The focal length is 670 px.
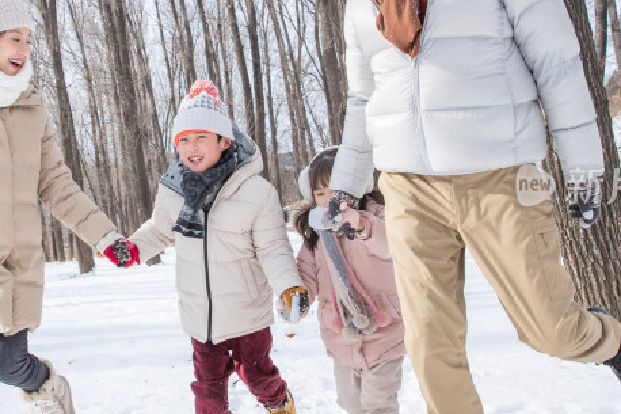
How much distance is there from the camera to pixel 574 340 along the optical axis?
2150 millimetres

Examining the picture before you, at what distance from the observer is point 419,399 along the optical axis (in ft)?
11.0

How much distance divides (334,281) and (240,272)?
396 millimetres

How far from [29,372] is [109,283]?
24.6 ft

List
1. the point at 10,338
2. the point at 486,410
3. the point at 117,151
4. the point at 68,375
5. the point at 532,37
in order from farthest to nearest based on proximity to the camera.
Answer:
1. the point at 117,151
2. the point at 68,375
3. the point at 486,410
4. the point at 10,338
5. the point at 532,37

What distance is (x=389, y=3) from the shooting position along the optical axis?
2.12 m

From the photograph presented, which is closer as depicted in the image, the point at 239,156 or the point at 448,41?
the point at 448,41

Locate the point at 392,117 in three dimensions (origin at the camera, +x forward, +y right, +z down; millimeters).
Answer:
(2254, 274, -302)

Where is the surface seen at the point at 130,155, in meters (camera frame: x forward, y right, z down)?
(13.05, -3.57, -1.03)

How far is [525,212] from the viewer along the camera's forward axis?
213cm

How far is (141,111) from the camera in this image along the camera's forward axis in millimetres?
21264

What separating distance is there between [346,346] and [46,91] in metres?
20.1

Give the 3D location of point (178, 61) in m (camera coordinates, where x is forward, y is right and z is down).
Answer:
(27.39, -5.53, -6.06)

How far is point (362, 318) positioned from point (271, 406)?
22.3 inches

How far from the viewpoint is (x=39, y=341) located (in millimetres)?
5424

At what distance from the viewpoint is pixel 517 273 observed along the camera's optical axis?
83.7 inches

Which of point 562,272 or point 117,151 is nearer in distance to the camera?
point 562,272

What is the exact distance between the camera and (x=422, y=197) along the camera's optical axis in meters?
2.25

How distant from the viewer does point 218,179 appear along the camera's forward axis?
2.82 metres

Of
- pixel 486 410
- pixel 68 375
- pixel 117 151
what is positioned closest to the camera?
pixel 486 410

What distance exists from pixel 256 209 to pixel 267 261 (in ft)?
0.74

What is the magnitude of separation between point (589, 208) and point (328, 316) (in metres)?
1.16
